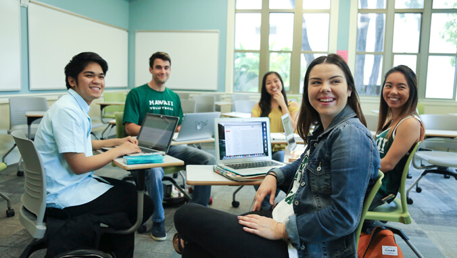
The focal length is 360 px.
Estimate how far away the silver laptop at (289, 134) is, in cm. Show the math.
Edge pixels: (284, 114), (293, 150)
Actual span ≈ 26.6 cm
Apparent span = √((293 − 284)² + (150 − 114)²) = 37 px
Distance = focal length × actual span / apparent span = 360 × 26.6 / 37 = 258.8 cm
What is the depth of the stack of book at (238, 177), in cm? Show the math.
Edge pixels: (213, 170), (263, 179)
Actual span ≈ 27.8 cm
Apparent span = √((263 − 213)² + (179 − 170)²) = 51 px
Distance = focal length × actual span / apparent span = 360 × 27.8 / 51 = 196.2 cm
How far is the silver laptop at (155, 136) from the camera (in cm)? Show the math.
Edge pixels: (163, 114), (149, 153)
Actual span ≈ 27.7 cm
Apparent span = √((163 − 149)² + (153 − 114)²) = 41 px
Distance = focal length × actual span / apparent span = 360 × 27.7 / 41 = 243.2 cm
